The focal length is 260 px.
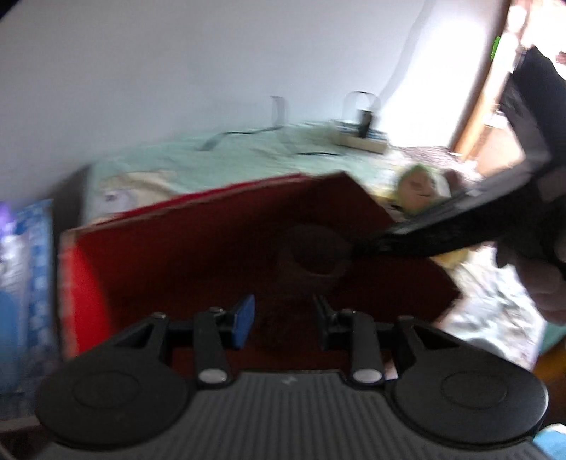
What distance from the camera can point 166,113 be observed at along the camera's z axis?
481mm

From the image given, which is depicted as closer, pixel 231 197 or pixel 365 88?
pixel 231 197

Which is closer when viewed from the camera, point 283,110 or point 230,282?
point 230,282

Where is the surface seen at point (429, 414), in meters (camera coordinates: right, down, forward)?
(0.030, 0.038, 0.041)

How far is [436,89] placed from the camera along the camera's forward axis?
823 millimetres

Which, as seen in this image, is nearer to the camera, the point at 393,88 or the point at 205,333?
the point at 205,333

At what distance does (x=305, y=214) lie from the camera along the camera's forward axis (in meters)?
0.301

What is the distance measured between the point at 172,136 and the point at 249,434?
0.611m

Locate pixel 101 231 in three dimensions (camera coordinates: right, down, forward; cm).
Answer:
(-16.1, -0.3, 18.2)

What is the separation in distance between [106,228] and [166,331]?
15.4 cm

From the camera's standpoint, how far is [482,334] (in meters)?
0.320

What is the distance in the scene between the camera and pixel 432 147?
3.568ft

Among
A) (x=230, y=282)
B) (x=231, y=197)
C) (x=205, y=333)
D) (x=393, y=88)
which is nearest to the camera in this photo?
(x=205, y=333)

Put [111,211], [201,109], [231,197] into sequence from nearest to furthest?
[231,197] < [111,211] < [201,109]

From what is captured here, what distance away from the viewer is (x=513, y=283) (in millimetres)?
419

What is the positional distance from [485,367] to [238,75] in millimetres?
622

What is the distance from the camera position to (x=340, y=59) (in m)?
0.579

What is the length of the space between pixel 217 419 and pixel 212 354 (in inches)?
1.16

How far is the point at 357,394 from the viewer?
0.052 metres

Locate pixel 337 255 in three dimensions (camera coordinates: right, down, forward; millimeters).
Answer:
(50, 22, 281)

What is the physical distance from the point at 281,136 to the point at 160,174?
0.316m

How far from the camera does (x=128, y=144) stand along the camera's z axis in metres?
0.476

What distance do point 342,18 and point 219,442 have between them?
75.5 centimetres
